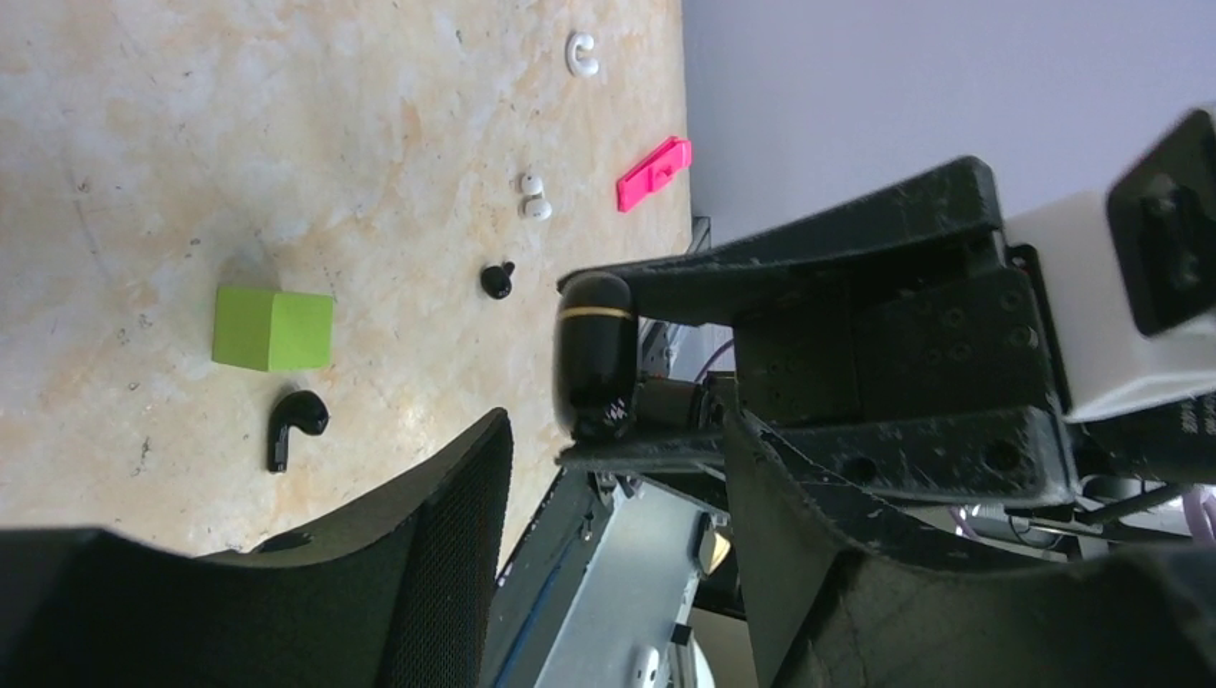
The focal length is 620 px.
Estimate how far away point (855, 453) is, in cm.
16.2
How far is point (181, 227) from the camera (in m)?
0.187
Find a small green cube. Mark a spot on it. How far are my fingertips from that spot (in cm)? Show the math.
Where the fingertips would meet: pixel (618, 424), depth ≈ 14.9 cm
Small green cube: pixel (271, 323), depth ≈ 19.2 cm
Forward = object depth − fingertip depth = 19.2 − 14.9 = 4.3 cm
Right of the fingertips ≈ -10.8 cm
Down from the fingertips ≈ -2.6 cm
Total distance = √(forward² + right² + down²) = √(4.3² + (-10.8)² + (-2.6)²) = 11.9 cm
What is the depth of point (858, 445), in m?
0.162
